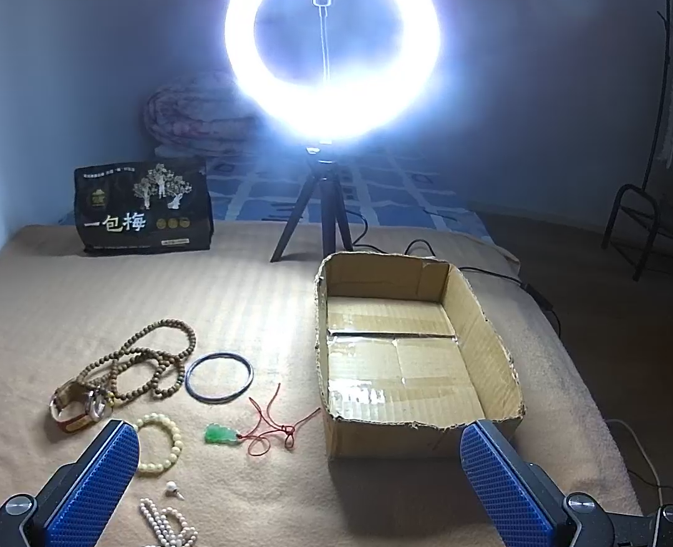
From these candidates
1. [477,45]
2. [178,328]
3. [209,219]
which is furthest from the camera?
[477,45]

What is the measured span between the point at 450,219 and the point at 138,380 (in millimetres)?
699

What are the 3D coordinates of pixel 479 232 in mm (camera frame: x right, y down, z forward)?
(304, -91, 775)

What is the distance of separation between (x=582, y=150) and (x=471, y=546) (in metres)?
1.988

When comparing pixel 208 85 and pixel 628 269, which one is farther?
pixel 628 269

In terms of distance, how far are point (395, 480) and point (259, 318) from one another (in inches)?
10.08

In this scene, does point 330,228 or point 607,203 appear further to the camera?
point 607,203

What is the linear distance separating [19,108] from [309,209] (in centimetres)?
70.0

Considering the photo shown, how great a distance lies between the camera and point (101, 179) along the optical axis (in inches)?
20.73

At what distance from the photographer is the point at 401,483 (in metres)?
0.279

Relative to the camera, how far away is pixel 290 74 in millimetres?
438

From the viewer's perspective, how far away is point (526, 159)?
1683 mm

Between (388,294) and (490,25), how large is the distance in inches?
63.12

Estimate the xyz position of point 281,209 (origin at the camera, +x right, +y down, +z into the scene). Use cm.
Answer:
(-11.5, -13.6, 80.4)

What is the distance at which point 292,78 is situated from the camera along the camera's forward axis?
1.444 feet

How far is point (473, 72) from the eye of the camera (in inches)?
59.31

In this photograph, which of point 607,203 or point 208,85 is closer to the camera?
point 208,85

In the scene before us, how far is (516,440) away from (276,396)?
24.1 cm

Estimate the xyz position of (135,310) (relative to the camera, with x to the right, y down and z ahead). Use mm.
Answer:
(-259, 45, 447)

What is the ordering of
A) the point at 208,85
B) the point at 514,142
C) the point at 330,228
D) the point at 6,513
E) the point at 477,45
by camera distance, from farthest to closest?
the point at 514,142
the point at 477,45
the point at 208,85
the point at 330,228
the point at 6,513

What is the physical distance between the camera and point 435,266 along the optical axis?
483mm

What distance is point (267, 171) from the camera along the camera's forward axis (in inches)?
41.14

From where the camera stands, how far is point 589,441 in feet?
1.028
